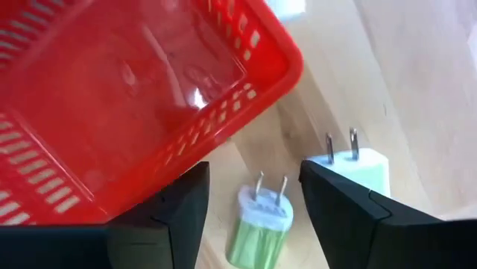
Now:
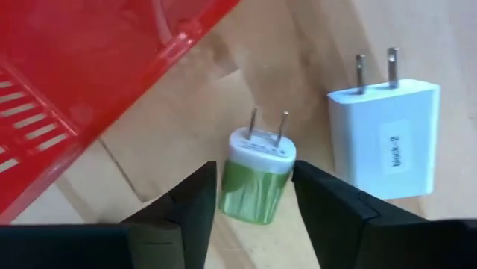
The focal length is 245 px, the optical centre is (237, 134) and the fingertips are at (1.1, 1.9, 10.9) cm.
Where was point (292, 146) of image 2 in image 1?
[290, 206]
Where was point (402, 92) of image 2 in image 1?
[362, 164]
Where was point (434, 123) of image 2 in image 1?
[388, 190]
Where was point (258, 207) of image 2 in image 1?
[261, 258]
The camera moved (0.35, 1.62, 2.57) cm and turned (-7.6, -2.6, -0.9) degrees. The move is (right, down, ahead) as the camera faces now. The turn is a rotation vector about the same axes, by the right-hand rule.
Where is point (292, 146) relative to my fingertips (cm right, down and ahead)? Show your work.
In image 1: (290, 206)
Lens distortion: small
Corrected for the turn = (290, 206) rotated by (7.6, 2.6, 0.9) degrees = (299, 173)
Disparity in y = 173 - 146 = 27 px
Pixels from centre = 173 - 134 = 39 px
Depth = (focal length * move down - pixels from centre * move ahead) / disparity = (245 * 1.62 - 39 * 2.57) / 27 = (396.9 - 100.23) / 27 = 296.67 / 27 = 11.0 cm
Right of the camera = (x - centre x) * depth / focal length = (292 - 237) * 11.0 / 245 = 2.5 cm
Down from the camera = (y - centre y) * depth / focal length = (146 - 134) * 11.0 / 245 = 0.5 cm
Offset = (right, down, depth) - fingertips = (2.5, 0.5, 11.0) - (1.1, 1.9, 10.9) = (1.4, -1.4, 0.1) cm
Between the fingers? maybe
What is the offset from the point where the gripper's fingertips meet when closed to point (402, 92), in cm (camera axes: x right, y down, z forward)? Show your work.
In image 1: (362, 164)
Lens distortion: small
Corrected for the turn = (362, 164) rotated by (7.6, 2.6, 0.9) degrees = (375, 134)
Disparity in y = 134 - 92 = 42 px
Pixels from centre = 134 - 134 = 0 px
Depth = (focal length * move down - pixels from centre * move ahead) / disparity = (245 * 1.62 - 0 * 2.57) / 42 = (396.9 - 0) / 42 = 396.9 / 42 = 9.4 cm
Right of the camera = (x - centre x) * depth / focal length = (402 - 237) * 9.4 / 245 = 6.3 cm
Down from the camera = (y - centre y) * depth / focal length = (92 - 134) * 9.4 / 245 = -1.6 cm
Offset = (right, down, depth) - fingertips = (6.3, -1.6, 9.4) - (1.1, 1.9, 10.9) = (5.2, -3.5, -1.5) cm
Between the fingers? no
